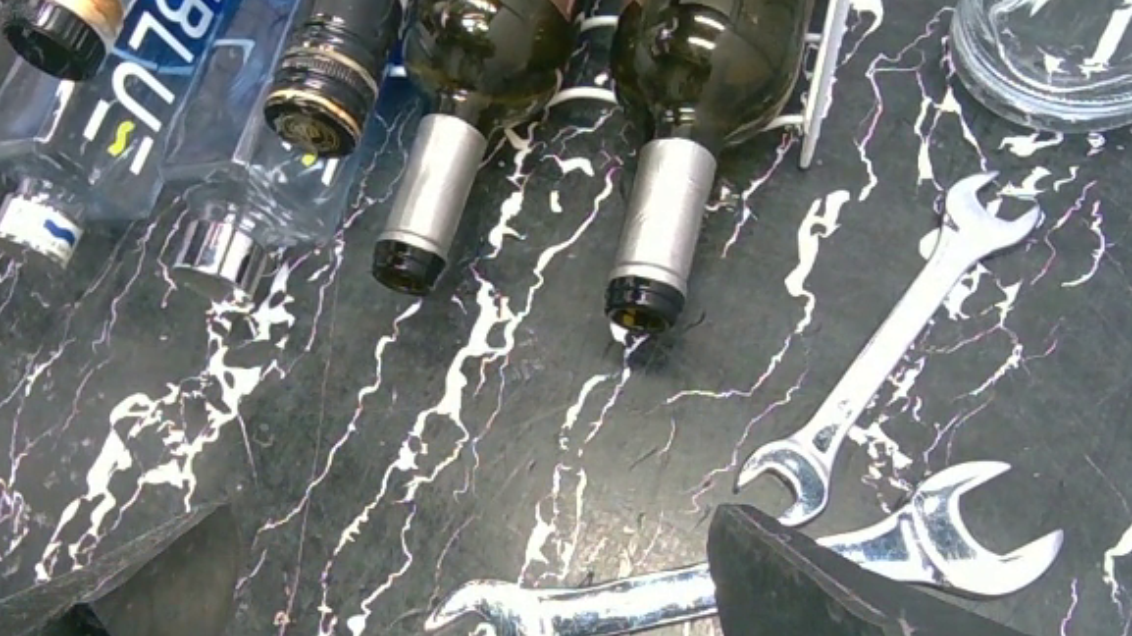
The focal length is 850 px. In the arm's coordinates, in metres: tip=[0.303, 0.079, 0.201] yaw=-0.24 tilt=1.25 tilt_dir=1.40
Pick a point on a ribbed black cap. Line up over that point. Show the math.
Ribbed black cap: at (57, 46)
Going straight down, the gripper lands at: (569, 634)
Gap right in the picture ≈ -0.134 m
Gap up in the picture ≈ 0.161 m
Picture right, in the arm's axes = (cos(yaw), sin(yaw)) = (cos(-0.24), sin(-0.24)) = (0.971, -0.238)
Picture up, in the arm's axes = (-sin(yaw), cos(yaw)) = (0.238, 0.971)
Move = gap right × picture right + gap up × picture up = -0.134 × (0.971, -0.238) + 0.161 × (0.238, 0.971) = (-0.092, 0.188) m
Target = tip + move = (0.303, 0.079) + (-0.092, 0.188) = (0.211, 0.267) m
Length of the move = √((-0.092)² + 0.188²) = 0.209 m
Lined up before moving (within 0.02 m)? 0.209 ≥ 0.02, so no
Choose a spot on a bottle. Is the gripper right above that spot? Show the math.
Bottle: at (717, 16)
Going straight down, the gripper lands at: (569, 634)
Gap right in the picture ≈ 0.072 m
Gap up in the picture ≈ 0.212 m
Picture right, in the arm's axes = (cos(yaw), sin(yaw)) = (cos(-0.24), sin(-0.24)) = (0.971, -0.238)
Picture up, in the arm's axes = (-sin(yaw), cos(yaw)) = (0.238, 0.971)
Move = gap right × picture right + gap up × picture up = 0.072 × (0.971, -0.238) + 0.212 × (0.238, 0.971) = (0.120, 0.189) m
Target = tip + move = (0.303, 0.079) + (0.120, 0.189) = (0.423, 0.268) m
Length of the move = √(0.120² + 0.189²) = 0.224 m
Lined up (within 0.02 m)? 0.224 ≥ 0.02, so no
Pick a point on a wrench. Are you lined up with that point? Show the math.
Wrench: at (797, 458)
Going straight down, the gripper lands at: (569, 634)
Gap right in the picture ≈ 0.090 m
Gap up in the picture ≈ 0.062 m
Picture right, in the arm's axes = (cos(yaw), sin(yaw)) = (cos(-0.24), sin(-0.24)) = (0.971, -0.238)
Picture up, in the arm's axes = (-sin(yaw), cos(yaw)) = (0.238, 0.971)
Move = gap right × picture right + gap up × picture up = 0.090 × (0.971, -0.238) + 0.062 × (0.238, 0.971) = (0.102, 0.039) m
Target = tip + move = (0.303, 0.079) + (0.102, 0.039) = (0.405, 0.118) m
Length of the move = √(0.102² + 0.039²) = 0.109 m
Lined up (within 0.02 m)? 0.109 ≥ 0.02, so no
